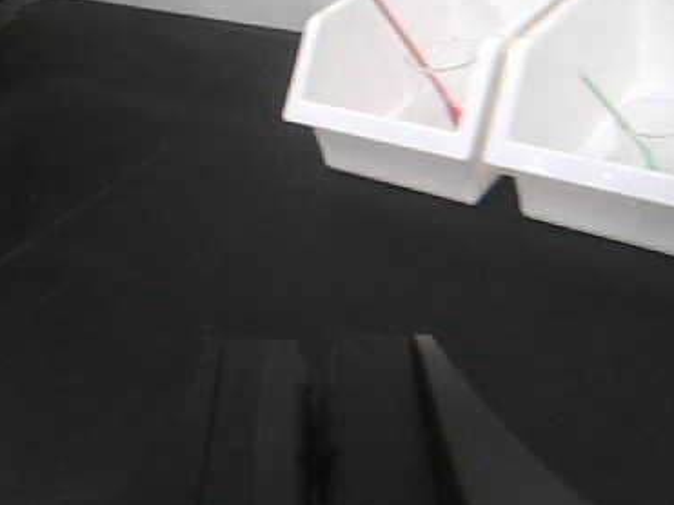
The camera is separated from pixel [258, 111] by 76.6 cm.
Pixel [155, 362] has a depth from the camera of 53.1 cm.
Looking through the camera, pixel [8, 79] is about 91.5 cm away.
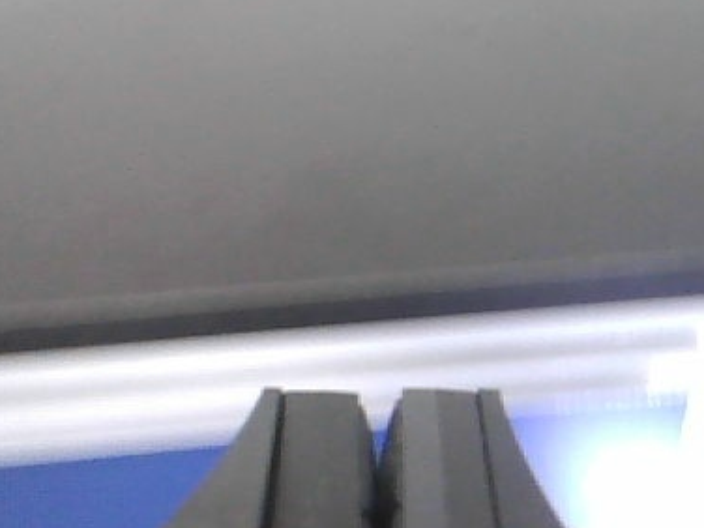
The camera is separated from pixel [334, 414] by 11.5 cm.
Pixel [287, 218] has a depth from the camera of 37.3 cm.
Looking through the camera, pixel [44, 188] is about 41.1 cm away.
